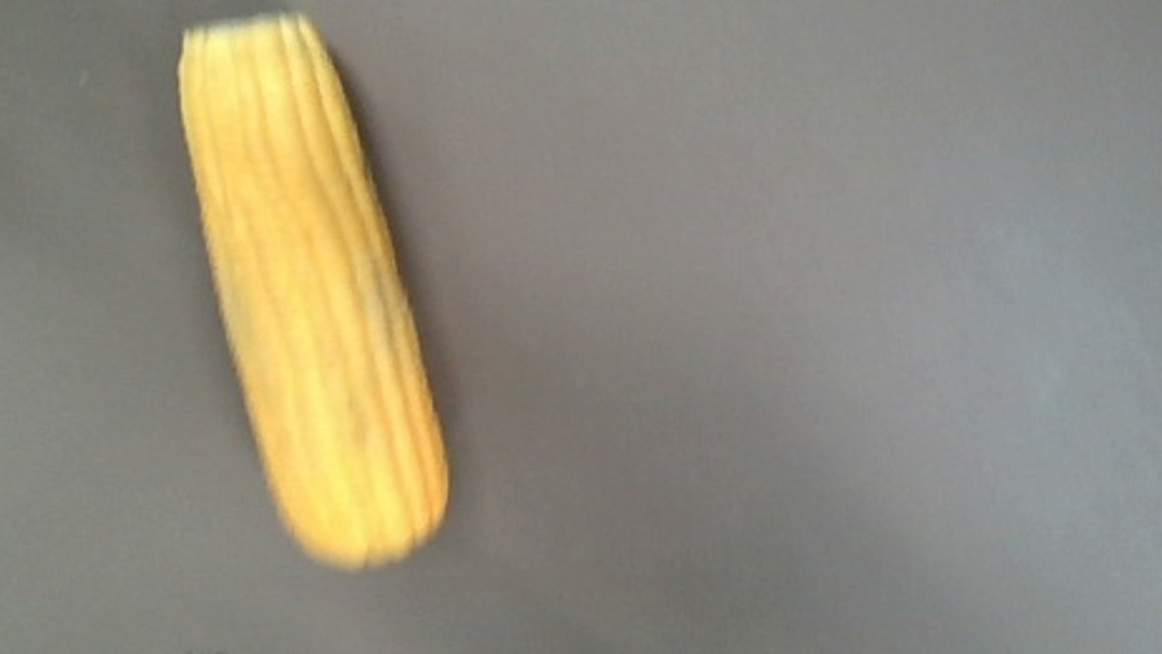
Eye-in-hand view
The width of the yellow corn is 48 mm.
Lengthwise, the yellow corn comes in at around 152 mm.
